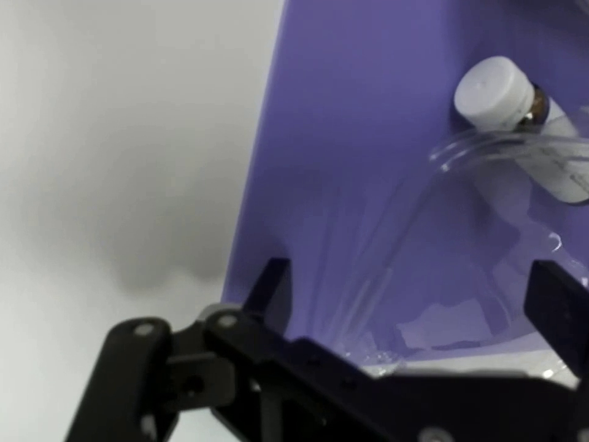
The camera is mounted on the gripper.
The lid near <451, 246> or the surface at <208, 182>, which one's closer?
the surface at <208, 182>

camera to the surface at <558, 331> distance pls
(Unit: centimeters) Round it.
about 13cm

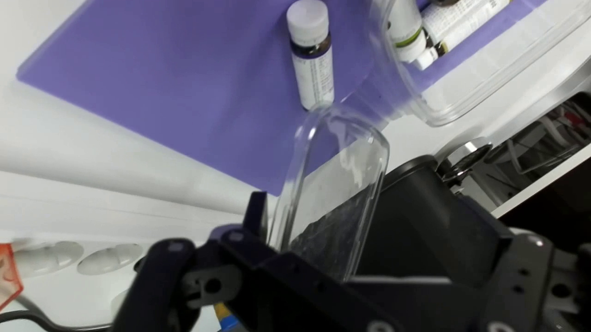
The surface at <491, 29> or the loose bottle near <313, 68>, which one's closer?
the loose bottle near <313, 68>

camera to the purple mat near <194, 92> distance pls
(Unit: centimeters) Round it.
about 20cm

